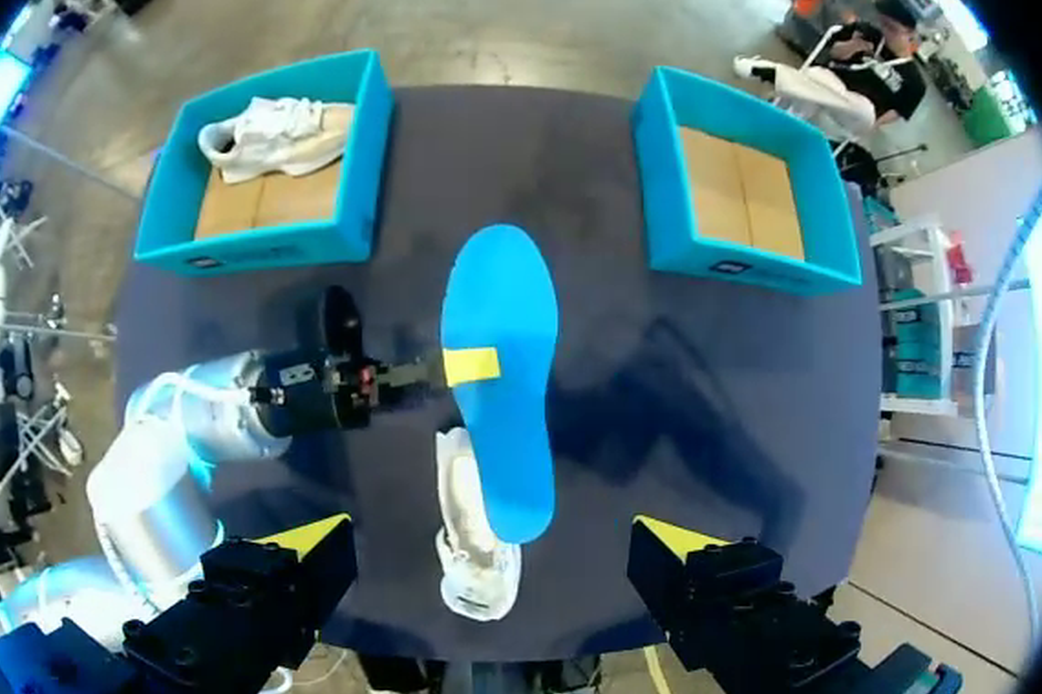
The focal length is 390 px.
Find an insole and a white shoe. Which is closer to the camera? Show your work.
Insole: at (498, 300), depth ≈ 28.7 cm
White shoe: at (295, 136), depth ≈ 42.2 cm
Depths: 28.7 < 42.2
Answer: insole
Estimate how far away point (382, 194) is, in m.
0.512
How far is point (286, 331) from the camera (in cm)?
51.2
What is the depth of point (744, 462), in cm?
53.6
